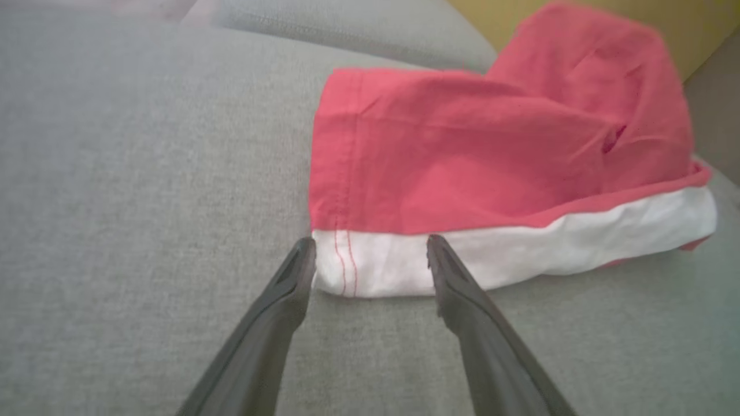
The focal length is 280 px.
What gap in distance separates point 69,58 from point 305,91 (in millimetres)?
150

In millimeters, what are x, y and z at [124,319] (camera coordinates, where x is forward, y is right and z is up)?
(91, -81, -33)

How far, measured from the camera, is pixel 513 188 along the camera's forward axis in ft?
0.484

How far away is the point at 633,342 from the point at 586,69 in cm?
16.4

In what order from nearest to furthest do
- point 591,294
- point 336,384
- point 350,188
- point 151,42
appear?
1. point 336,384
2. point 350,188
3. point 591,294
4. point 151,42

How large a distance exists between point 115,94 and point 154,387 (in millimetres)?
161

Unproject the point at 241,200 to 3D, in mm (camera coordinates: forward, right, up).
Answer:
(129, -58, 9)

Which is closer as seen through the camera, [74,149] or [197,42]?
[74,149]

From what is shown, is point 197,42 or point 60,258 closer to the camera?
point 60,258

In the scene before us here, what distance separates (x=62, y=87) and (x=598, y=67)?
0.320 m

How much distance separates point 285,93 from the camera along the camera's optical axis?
192 mm

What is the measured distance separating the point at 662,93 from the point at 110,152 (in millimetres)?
291

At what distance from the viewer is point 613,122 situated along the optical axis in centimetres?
14.6

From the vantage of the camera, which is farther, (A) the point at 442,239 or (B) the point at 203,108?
(B) the point at 203,108

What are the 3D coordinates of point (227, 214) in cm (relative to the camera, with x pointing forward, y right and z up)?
(12.3, -6.1, 0.2)

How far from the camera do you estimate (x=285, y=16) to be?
1.345 ft

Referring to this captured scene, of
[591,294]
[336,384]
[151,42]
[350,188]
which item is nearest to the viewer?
[336,384]

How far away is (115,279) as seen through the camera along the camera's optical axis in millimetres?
97

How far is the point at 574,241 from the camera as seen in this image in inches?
5.22

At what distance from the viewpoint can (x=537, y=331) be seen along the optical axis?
127 mm

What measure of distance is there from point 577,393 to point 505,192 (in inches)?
3.77

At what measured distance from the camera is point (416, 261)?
119 mm

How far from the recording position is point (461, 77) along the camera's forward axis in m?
0.136
